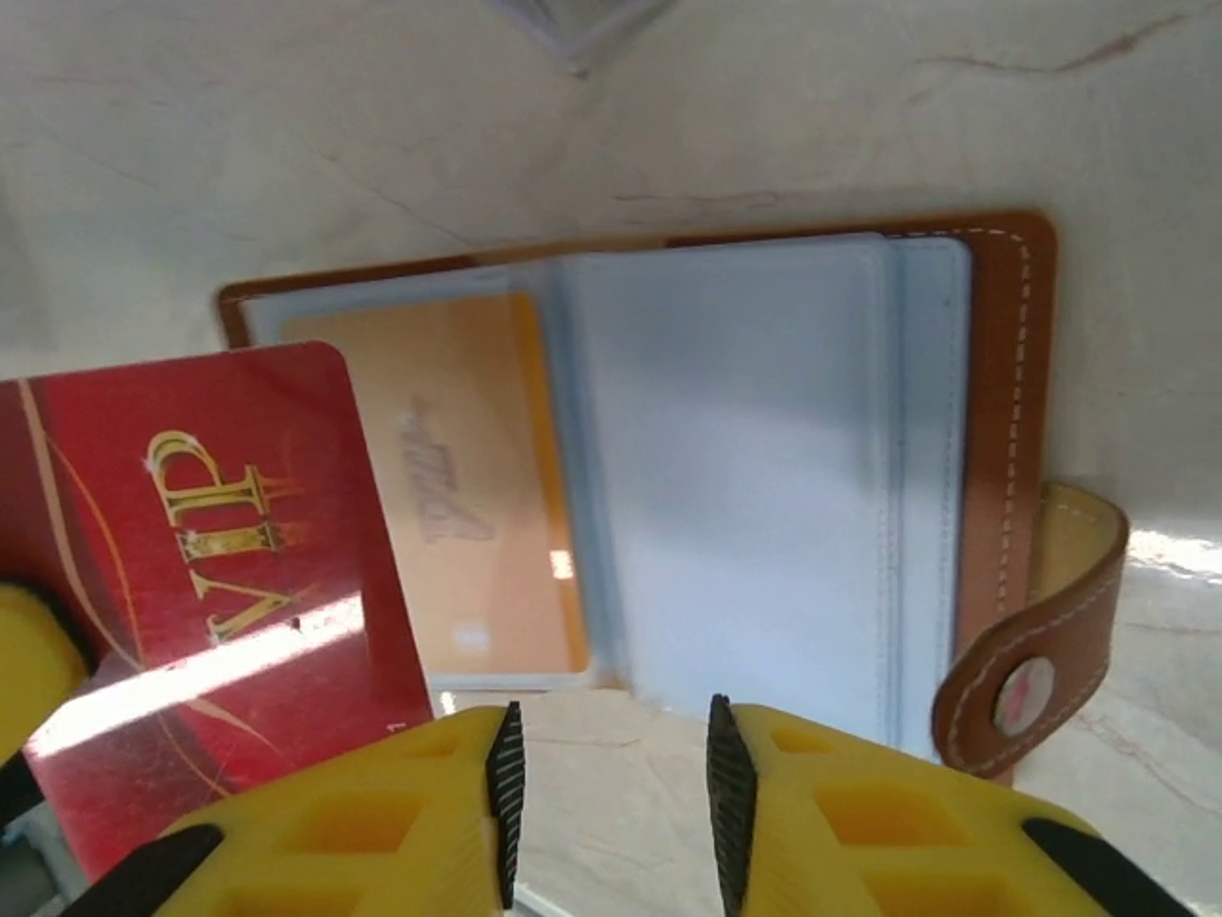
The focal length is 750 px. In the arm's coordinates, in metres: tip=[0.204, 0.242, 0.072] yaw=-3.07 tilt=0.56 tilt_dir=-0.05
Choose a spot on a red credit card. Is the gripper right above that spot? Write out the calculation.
Red credit card: at (188, 501)
Going straight down, the gripper lands at: (778, 548)
Error right in the picture ≈ -0.048 m
Error up in the picture ≈ 0.031 m
Picture right, in the arm's axes = (cos(yaw), sin(yaw)) = (cos(-3.07), sin(-3.07)) = (-0.997, -0.072)
Picture up, in the arm's axes = (-sin(yaw), cos(yaw)) = (0.072, -0.997)
Move = error right × picture right + error up × picture up = -0.048 × (-0.997, -0.072) + 0.031 × (0.072, -0.997) = (0.050, -0.027) m
New position = tip + move = (0.204, 0.242) + (0.050, -0.027) = (0.254, 0.215) m
Length of the move = √(0.050² + (-0.027)²) = 0.057 m
Lined up (within 0.02 m)? 0.057 ≥ 0.02, so no
